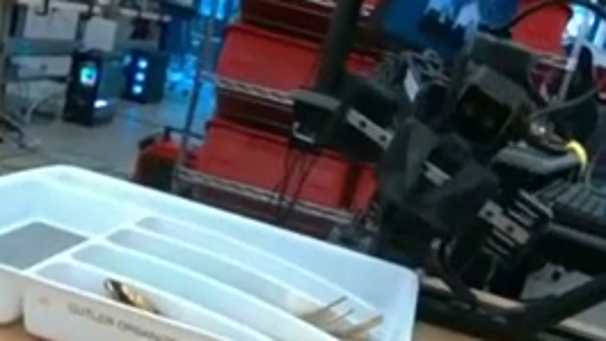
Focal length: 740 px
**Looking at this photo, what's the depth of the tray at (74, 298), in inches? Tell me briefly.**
18.9 inches from the camera.

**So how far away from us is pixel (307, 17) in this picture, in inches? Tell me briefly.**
102.9 inches.

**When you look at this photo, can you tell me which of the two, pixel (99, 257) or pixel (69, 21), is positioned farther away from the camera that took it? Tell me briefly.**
Pixel (69, 21), I'd say.

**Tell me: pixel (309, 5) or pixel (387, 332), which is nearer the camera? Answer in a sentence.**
The closer one is pixel (387, 332).

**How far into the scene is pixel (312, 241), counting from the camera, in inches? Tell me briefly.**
Maybe 28.8 inches.

